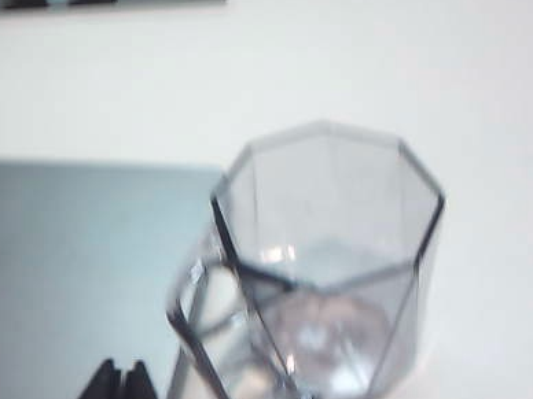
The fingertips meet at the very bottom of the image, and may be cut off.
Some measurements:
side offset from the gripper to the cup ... 4 cm right
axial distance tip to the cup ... 8 cm
